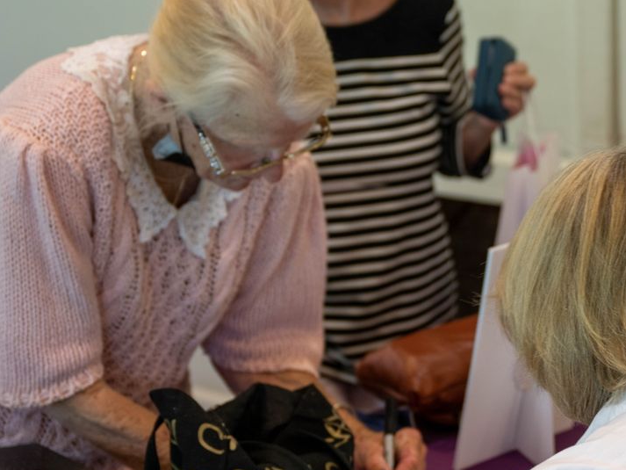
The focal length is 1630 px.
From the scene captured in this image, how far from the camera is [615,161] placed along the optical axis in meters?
1.44

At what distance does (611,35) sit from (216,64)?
183cm

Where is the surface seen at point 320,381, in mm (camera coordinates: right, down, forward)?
(13, 233, 2593)

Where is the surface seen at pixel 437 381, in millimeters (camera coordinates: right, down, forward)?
(181, 214, 2364)

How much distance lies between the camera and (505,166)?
12.5ft

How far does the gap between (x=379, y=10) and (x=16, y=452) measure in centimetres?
116

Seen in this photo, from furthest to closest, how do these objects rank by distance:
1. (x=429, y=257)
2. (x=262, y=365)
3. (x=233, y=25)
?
(x=429, y=257)
(x=262, y=365)
(x=233, y=25)

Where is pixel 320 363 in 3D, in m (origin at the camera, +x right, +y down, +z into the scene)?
(0.01, 0.19, 2.47)

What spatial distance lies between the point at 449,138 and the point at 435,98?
89 millimetres

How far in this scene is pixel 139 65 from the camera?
7.13 ft

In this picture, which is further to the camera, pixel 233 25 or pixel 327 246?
pixel 327 246

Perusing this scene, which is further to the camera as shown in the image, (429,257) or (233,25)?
(429,257)

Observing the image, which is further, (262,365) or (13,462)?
(262,365)

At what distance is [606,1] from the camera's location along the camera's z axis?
3613 mm

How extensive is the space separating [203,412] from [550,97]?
2076mm

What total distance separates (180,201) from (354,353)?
74 cm

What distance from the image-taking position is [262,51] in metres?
2.00

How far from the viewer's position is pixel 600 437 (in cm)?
139

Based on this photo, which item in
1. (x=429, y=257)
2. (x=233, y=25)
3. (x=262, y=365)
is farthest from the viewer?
(x=429, y=257)

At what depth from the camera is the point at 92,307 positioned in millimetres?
2130

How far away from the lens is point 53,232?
6.77 feet

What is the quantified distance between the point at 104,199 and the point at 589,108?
1.80 metres

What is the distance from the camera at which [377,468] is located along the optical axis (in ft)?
7.04
